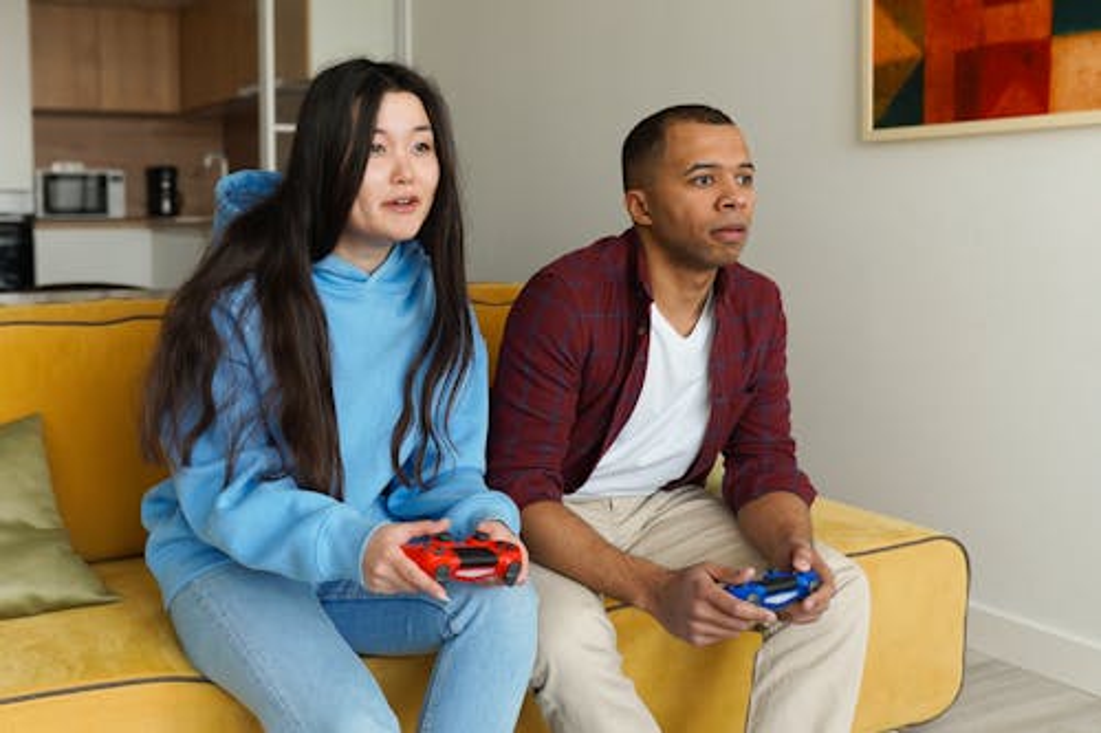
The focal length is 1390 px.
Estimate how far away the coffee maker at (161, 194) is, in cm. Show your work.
Opposite edges: (163, 164), (163, 217)
Physical span: about 25.1 cm
Apparent span = 217 - 164 = 53 px
Distance = focal length * physical span / apparent span = 1390 * 25.1 / 53 = 658.3 cm
